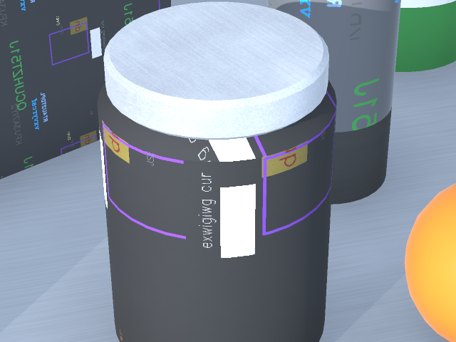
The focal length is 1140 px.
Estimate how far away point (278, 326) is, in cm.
41.9
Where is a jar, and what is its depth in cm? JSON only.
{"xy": [217, 174], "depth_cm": 37.5}
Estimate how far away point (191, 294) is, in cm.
40.4
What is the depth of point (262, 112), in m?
0.370
